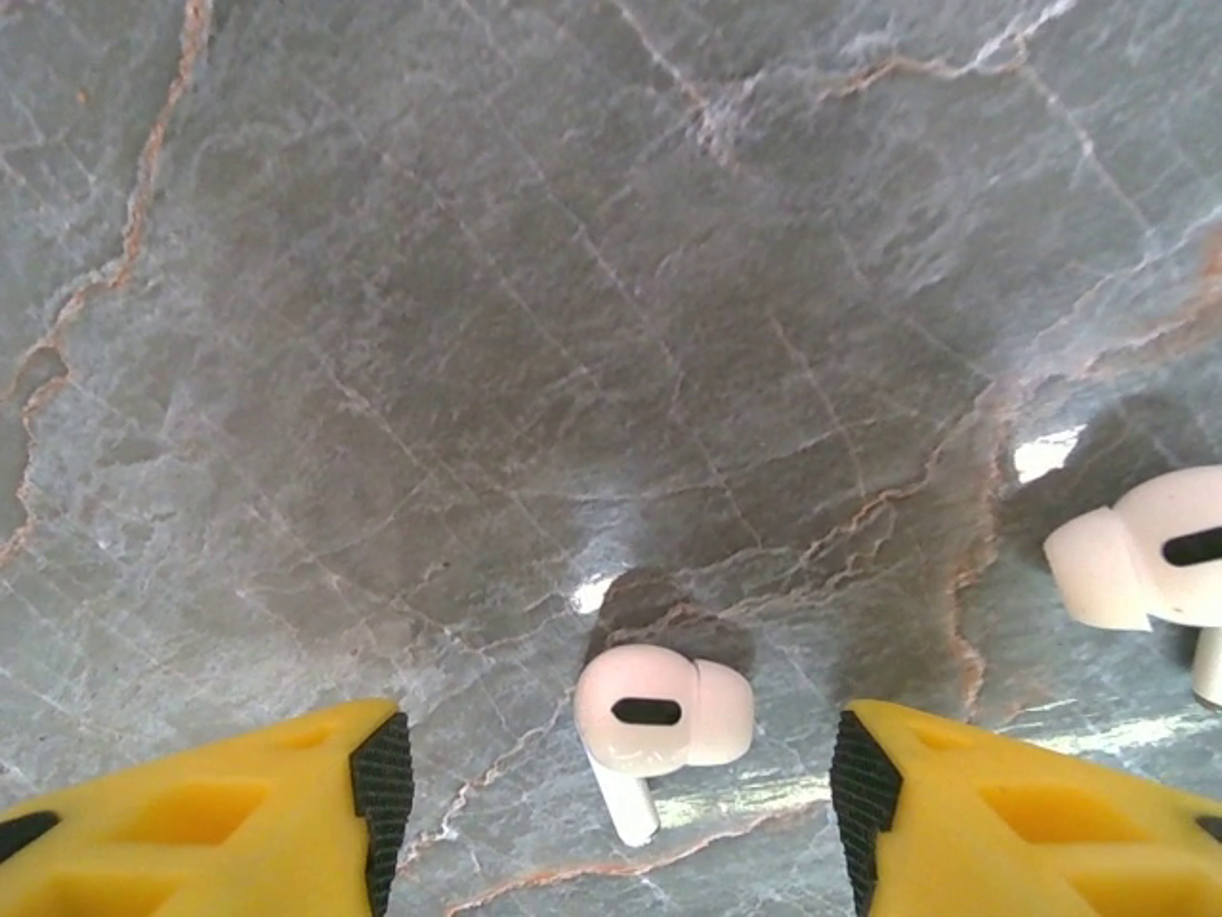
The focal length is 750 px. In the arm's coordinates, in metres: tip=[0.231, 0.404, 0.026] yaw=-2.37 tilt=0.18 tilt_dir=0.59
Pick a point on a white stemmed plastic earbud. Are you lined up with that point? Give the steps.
White stemmed plastic earbud: at (657, 717)
Where the gripper would land: (621, 733)
Error right in the image ≈ 0.004 m
Error up in the image ≈ 0.007 m
Image right, in the arm's axes = (cos(yaw), sin(yaw)) = (cos(-2.37), sin(-2.37)) = (-0.717, -0.697)
Image up, in the arm's axes = (-sin(yaw), cos(yaw)) = (0.697, -0.717)
Move = error right · image right + error up · image up = 0.004 · (-0.717, -0.697) + 0.007 · (0.697, -0.717) = (0.002, -0.008) m
New position = tip + move = (0.231, 0.404) + (0.002, -0.008) = (0.233, 0.396) m
Length of the move = √(0.002² + (-0.008)²) = 0.008 m
Lined up (within 0.02 m)? 0.008 < 0.02, so yes
